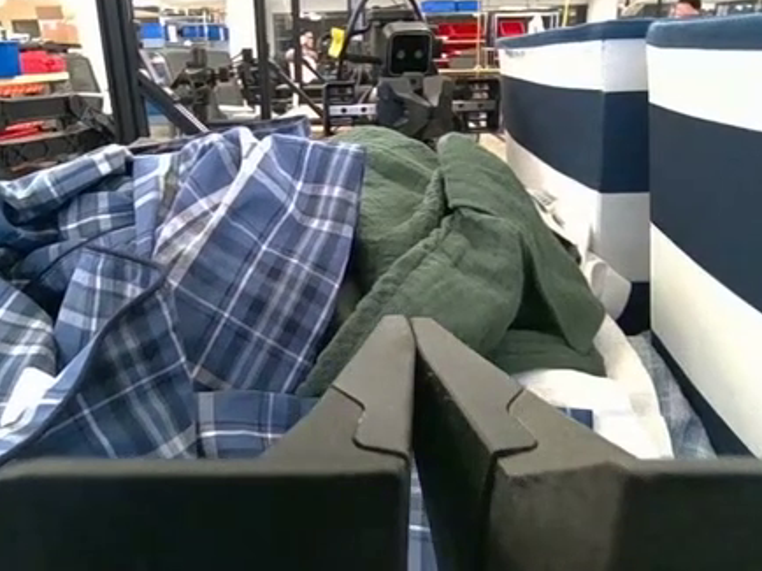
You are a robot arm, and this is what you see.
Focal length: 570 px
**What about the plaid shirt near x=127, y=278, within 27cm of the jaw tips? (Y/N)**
Y

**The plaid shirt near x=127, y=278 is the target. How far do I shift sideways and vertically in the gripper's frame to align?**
9.9cm to the left; 3.3cm down

